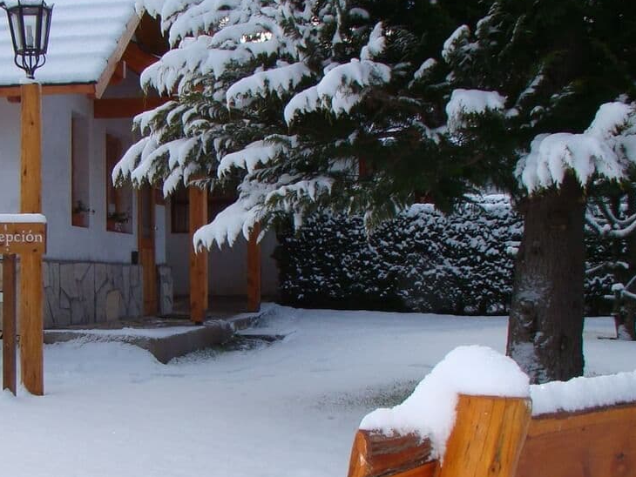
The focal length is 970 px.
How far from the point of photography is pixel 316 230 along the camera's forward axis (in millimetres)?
16017

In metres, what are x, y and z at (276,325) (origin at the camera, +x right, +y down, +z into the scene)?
(-0.61, 1.29, 14.20)

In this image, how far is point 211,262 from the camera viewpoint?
1940cm

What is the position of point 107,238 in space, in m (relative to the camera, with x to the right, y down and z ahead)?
(-2.77, 0.00, 12.56)

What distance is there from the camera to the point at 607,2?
20.5 ft

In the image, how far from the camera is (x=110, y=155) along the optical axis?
1313 centimetres

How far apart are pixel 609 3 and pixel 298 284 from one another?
1043 cm

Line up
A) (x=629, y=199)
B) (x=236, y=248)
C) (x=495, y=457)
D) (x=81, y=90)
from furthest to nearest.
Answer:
(x=236, y=248) → (x=629, y=199) → (x=81, y=90) → (x=495, y=457)

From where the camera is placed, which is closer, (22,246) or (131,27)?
(22,246)

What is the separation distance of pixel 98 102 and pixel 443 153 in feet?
24.0

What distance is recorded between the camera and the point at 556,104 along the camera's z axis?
5.73 meters

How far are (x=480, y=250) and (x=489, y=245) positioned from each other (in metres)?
0.14

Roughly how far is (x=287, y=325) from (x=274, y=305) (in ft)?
7.78

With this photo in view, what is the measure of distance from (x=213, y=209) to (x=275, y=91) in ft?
42.9

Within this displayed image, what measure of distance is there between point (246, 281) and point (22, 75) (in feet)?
33.5

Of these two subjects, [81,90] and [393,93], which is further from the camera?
[81,90]

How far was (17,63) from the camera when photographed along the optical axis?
7467 mm

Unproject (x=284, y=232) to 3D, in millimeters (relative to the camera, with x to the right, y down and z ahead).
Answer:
(-560, -90, 15897)

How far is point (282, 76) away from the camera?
19.1 feet

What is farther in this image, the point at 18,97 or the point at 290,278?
the point at 290,278

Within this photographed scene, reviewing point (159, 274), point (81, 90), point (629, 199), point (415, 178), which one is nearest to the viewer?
point (415, 178)

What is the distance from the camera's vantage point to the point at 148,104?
12.7 m

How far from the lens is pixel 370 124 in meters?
6.07
